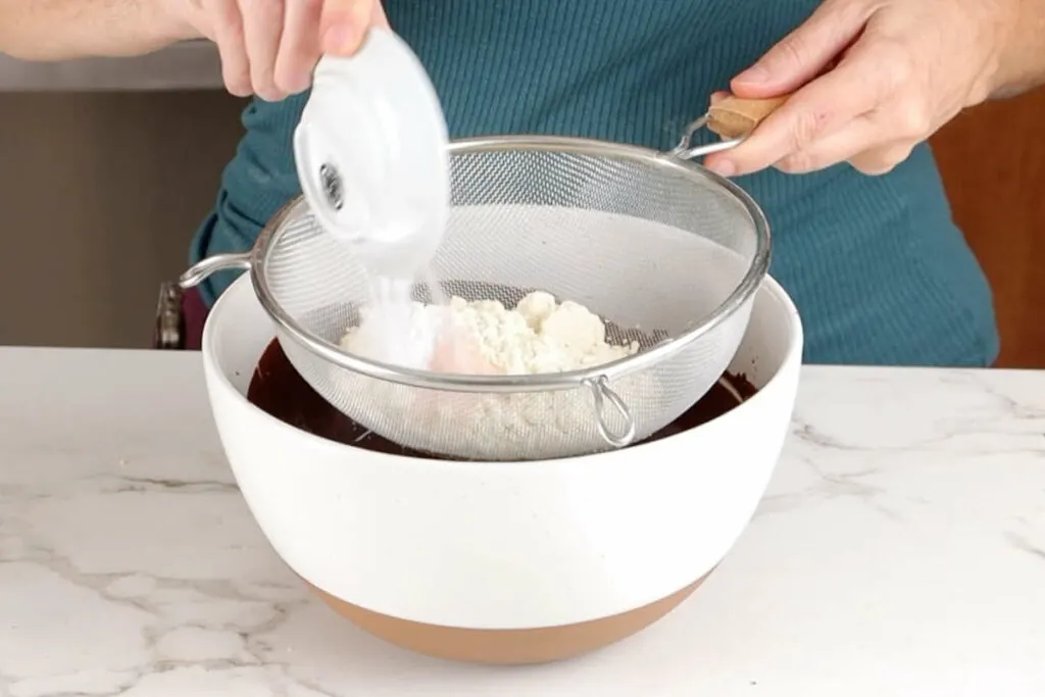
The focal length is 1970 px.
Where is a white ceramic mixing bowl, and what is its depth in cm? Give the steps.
Pixel: (504, 514)
Edges: (253, 510), (754, 506)
Size in pixels = sqrt((754 - 253)^2 + (510 - 506)^2) = 501 px
True size: about 18.8 cm
Depth = focal length * true size / size in pixels = 1970 * 18.8 / 501 = 73.9 cm
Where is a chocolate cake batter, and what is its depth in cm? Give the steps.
Pixel: (339, 428)
Edges: (247, 398), (752, 394)
Size in pixels = sqrt((752 - 247)^2 + (398 - 394)^2) = 505 px
True size: about 21.6 cm
Depth = focal length * true size / size in pixels = 1970 * 21.6 / 505 = 84.3 cm
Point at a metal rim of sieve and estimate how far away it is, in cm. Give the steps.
Pixel: (521, 381)
Edges: (183, 285), (768, 247)
Size in pixels = sqrt((768 - 183)^2 + (285 - 247)^2) = 586 px
True size: about 23.5 cm
Depth = focal length * true size / size in pixels = 1970 * 23.5 / 586 = 79.0 cm
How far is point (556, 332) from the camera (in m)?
0.848
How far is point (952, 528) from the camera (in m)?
0.860
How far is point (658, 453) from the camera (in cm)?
71.8
